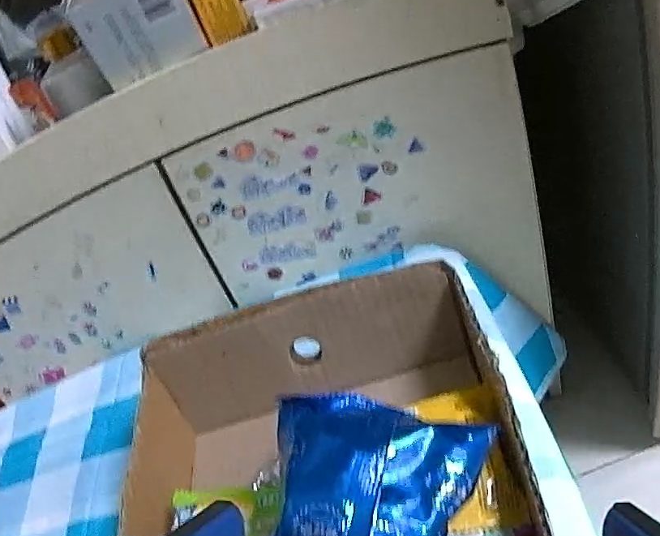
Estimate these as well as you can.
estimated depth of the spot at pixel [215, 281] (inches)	18.9
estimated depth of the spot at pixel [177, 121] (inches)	16.0
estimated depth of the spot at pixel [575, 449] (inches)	22.6
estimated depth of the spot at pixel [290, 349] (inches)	13.8
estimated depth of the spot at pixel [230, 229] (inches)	17.9
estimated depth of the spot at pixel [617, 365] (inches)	24.5
